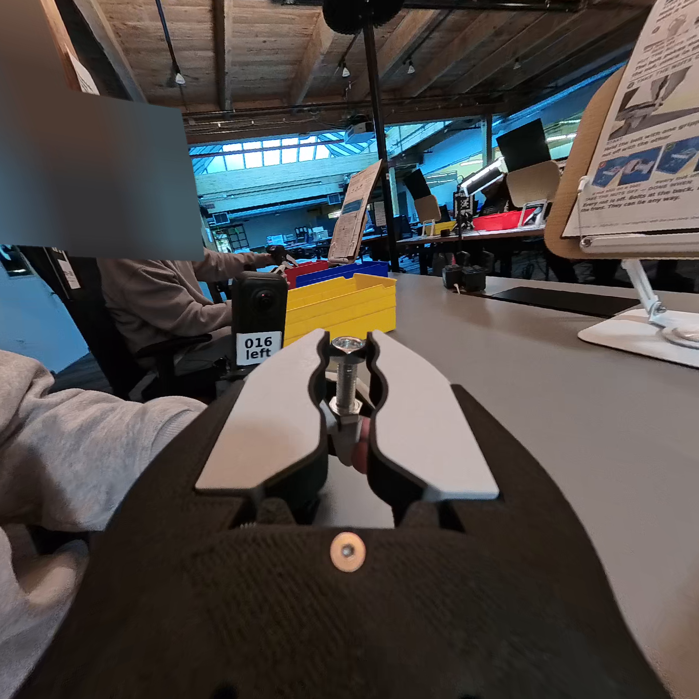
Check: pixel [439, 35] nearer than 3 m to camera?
No
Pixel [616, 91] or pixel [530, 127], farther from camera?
Pixel [530, 127]
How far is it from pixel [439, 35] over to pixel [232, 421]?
6.631 m
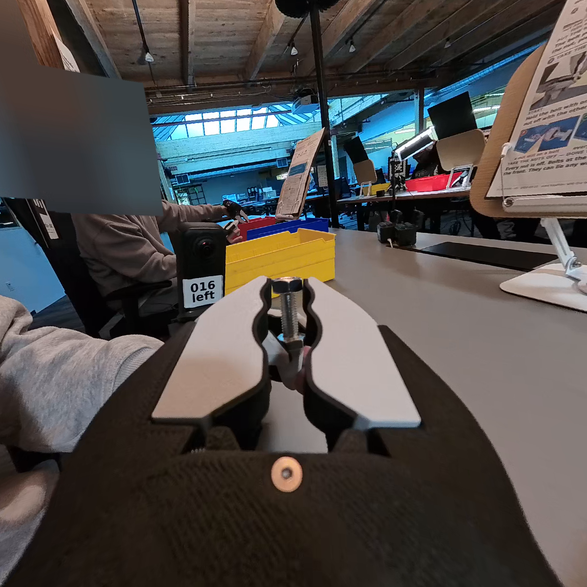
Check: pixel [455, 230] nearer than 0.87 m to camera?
No
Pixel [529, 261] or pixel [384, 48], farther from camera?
Pixel [384, 48]
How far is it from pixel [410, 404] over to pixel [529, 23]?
8.457 m
